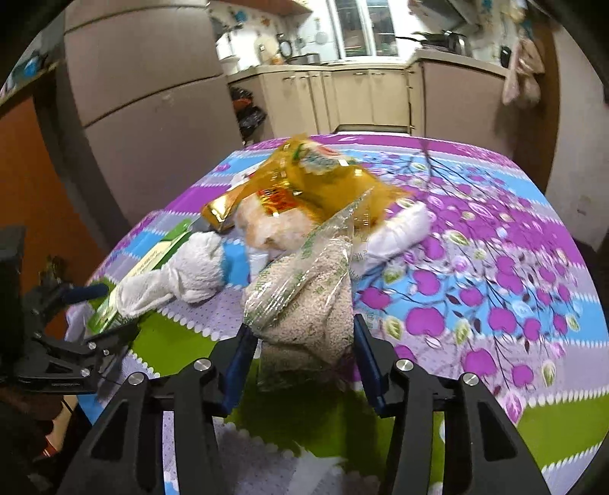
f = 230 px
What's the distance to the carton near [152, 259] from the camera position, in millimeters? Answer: 189 mm
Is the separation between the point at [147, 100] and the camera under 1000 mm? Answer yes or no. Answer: Yes
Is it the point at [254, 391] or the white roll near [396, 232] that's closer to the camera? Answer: The point at [254, 391]
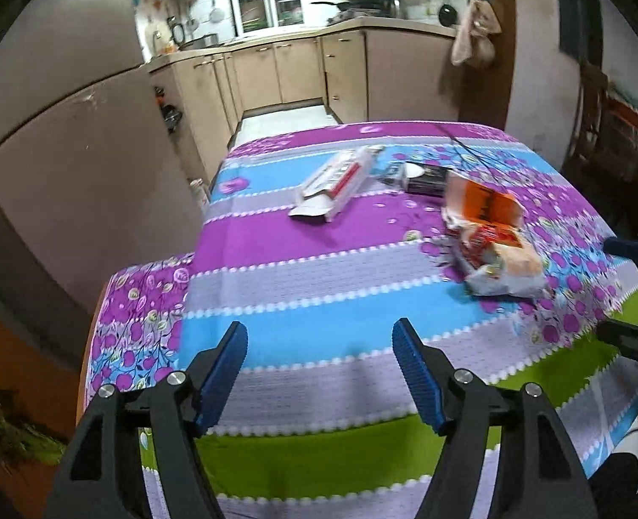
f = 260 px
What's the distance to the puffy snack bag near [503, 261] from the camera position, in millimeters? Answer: 152 mm
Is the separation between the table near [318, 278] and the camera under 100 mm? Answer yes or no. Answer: No
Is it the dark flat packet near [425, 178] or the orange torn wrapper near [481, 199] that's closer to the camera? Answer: The orange torn wrapper
